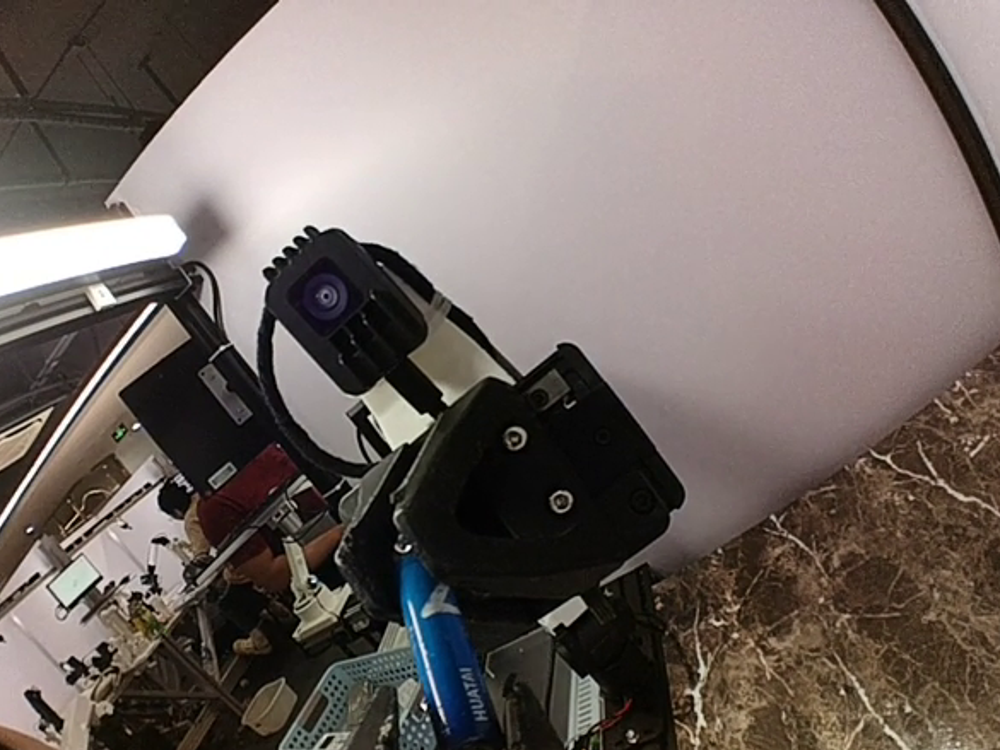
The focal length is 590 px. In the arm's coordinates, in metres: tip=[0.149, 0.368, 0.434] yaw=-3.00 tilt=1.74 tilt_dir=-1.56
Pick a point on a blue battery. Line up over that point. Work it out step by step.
Blue battery: at (452, 675)
Going straight down, the gripper lands at: (451, 708)
Error right in the image ≈ 0.008 m
Error up in the image ≈ -0.006 m, ignoring height (the point only appears above the landing spot because of the viewpoint)
Image right, in the arm's axes = (cos(yaw), sin(yaw)) = (cos(-3.00), sin(-3.00)) = (-0.990, -0.141)
Image up, in the arm's axes = (-sin(yaw), cos(yaw)) = (0.141, -0.990)
Move = error right × image right + error up × image up = 0.008 × (-0.990, -0.141) + (-0.006) × (0.141, -0.990) = (-0.009, 0.005) m
Target = tip + move = (0.149, 0.368) + (-0.009, 0.005) = (0.140, 0.373) m
Length of the move = √((-0.009)² + 0.005²) = 0.010 m
Lined up before the move (within 0.02 m)? 0.010 < 0.02, so yes
